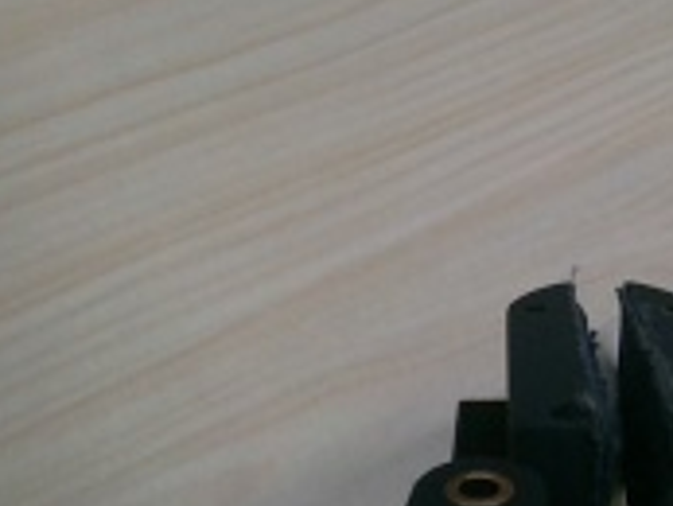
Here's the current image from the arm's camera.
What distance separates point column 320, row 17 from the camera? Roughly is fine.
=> ~24cm.
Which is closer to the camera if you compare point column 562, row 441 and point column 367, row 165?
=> Point column 562, row 441.
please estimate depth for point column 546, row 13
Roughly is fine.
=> ~23cm.
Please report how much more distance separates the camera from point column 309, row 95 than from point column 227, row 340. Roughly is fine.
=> ~4cm.
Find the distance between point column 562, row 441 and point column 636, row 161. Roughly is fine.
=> ~13cm.
